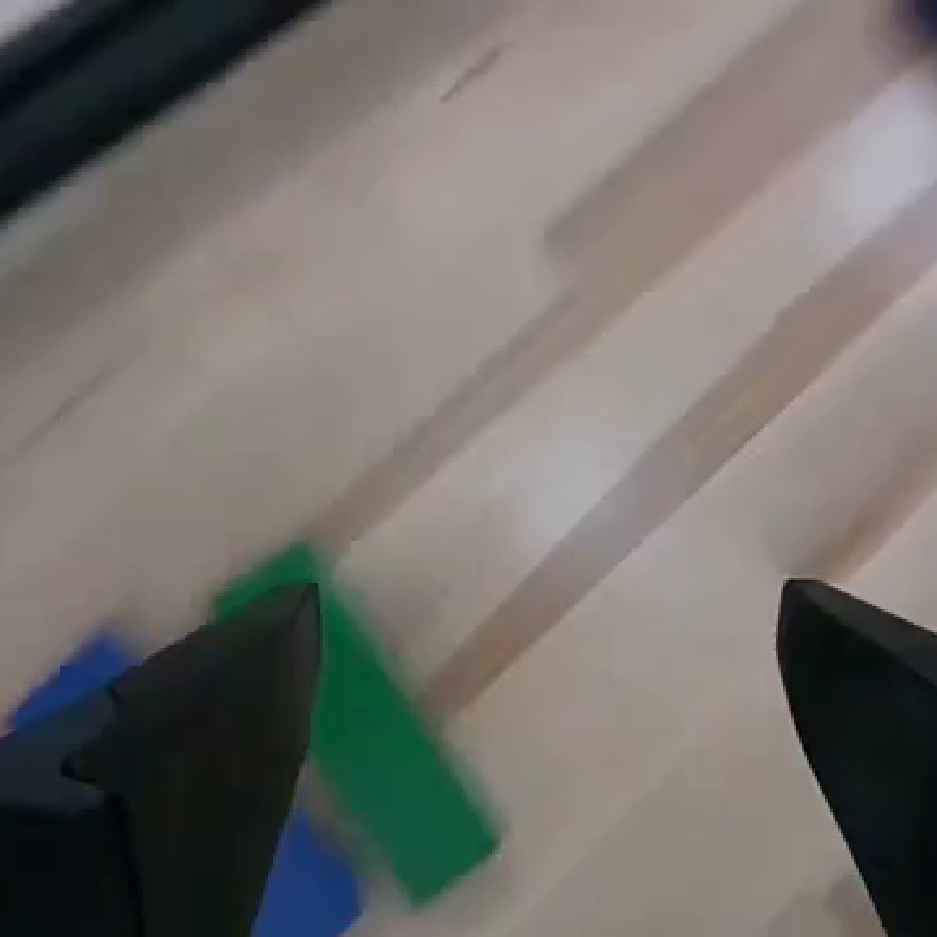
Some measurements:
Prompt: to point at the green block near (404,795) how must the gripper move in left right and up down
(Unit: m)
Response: Left 0.025 meters; down 0.059 meters.

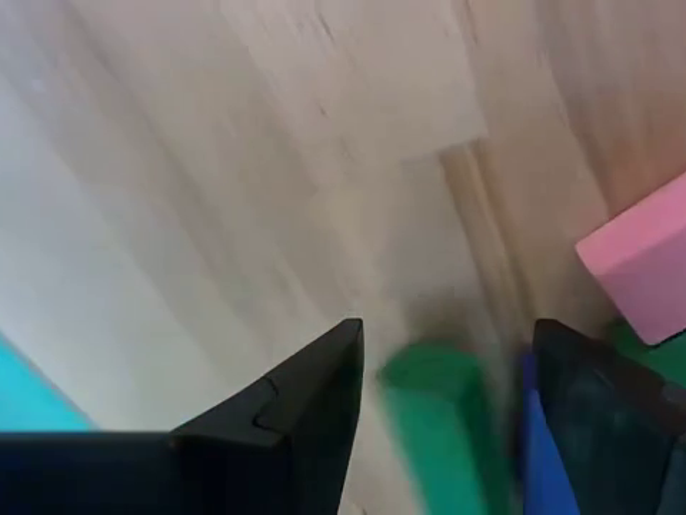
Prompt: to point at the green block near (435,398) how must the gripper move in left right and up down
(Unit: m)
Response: Left 0.004 meters; down 0.016 meters.

